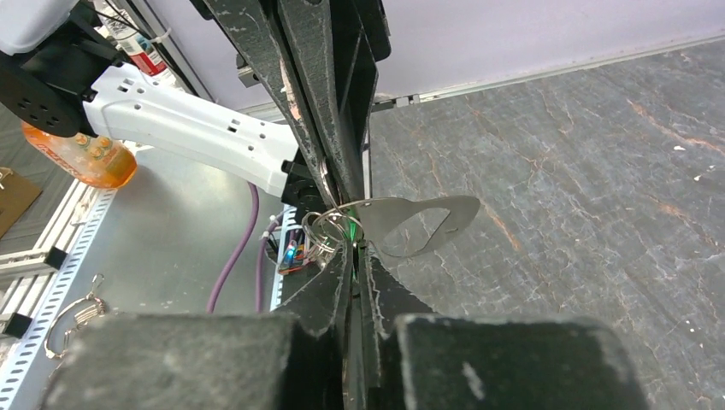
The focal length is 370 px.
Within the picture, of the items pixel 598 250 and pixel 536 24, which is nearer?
pixel 598 250

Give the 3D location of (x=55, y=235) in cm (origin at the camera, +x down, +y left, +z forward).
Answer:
(5.0, 52.5, 62.9)

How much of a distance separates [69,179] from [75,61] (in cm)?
223.5

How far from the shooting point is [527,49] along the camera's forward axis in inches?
24.16

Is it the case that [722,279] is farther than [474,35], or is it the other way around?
[474,35]

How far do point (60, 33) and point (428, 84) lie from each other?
514 mm

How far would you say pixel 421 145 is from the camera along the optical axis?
548mm

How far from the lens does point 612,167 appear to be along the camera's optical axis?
448 millimetres

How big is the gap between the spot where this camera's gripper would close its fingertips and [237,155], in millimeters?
253

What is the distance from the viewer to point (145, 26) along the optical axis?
0.563 metres

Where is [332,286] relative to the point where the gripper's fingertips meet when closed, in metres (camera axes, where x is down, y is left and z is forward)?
(0.004, 0.006, -0.052)

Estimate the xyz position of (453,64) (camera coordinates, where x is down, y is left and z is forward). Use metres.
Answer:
(-0.244, -0.160, 0.633)

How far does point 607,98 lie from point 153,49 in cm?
68.5

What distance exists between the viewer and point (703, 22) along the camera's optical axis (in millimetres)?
580

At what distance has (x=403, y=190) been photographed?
507mm

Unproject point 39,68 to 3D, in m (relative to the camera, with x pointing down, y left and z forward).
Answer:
(-0.118, 0.276, 0.315)

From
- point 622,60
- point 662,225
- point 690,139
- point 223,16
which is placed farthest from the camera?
point 622,60

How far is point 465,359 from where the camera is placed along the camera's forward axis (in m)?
0.032

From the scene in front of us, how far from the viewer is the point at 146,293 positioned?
0.506m

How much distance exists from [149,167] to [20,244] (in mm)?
1810

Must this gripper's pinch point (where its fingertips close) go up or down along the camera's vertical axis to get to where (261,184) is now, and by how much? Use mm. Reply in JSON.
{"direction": "up", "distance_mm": 40}

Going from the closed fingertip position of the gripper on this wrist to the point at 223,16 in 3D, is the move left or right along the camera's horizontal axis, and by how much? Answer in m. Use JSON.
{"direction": "left", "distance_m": 0.046}

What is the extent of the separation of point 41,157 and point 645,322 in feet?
9.961

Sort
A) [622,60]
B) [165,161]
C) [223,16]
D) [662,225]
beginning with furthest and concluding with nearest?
1. [165,161]
2. [622,60]
3. [662,225]
4. [223,16]

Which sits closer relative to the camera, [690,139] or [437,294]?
[437,294]

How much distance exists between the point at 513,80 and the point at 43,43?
60.1 cm

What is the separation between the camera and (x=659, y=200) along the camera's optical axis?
410 millimetres
